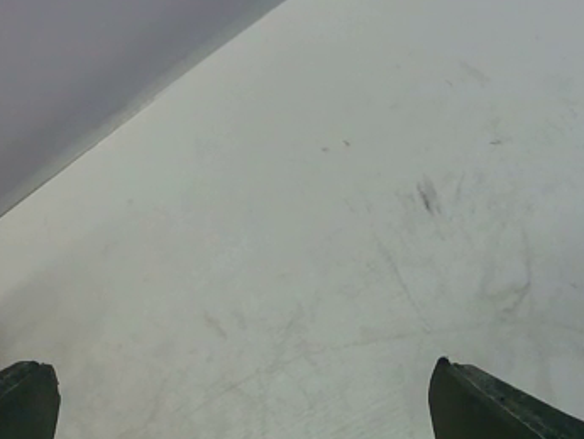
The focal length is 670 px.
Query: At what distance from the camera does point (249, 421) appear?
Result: 16.4 inches
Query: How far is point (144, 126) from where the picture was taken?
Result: 23.6 inches
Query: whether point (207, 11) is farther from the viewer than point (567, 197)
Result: yes
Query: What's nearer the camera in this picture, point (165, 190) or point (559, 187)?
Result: point (559, 187)
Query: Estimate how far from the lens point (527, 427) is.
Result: 3.9 inches
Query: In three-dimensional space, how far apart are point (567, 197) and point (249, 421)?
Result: 9.1 inches
